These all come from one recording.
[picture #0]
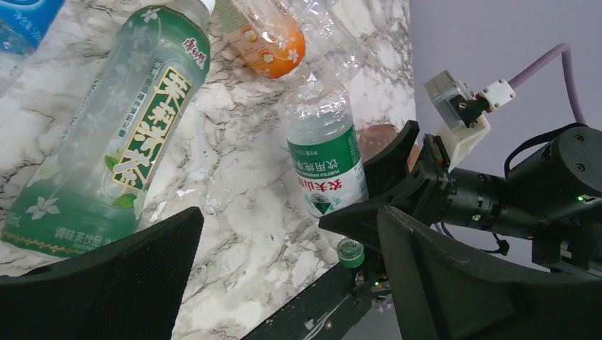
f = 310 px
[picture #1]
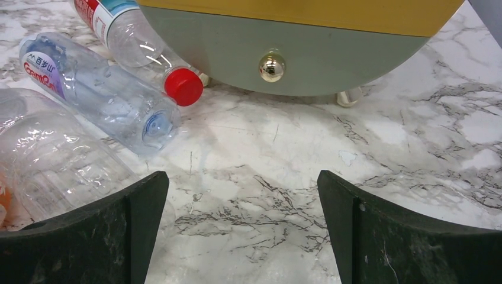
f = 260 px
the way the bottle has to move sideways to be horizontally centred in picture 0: right.
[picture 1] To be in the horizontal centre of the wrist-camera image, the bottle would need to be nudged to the right.
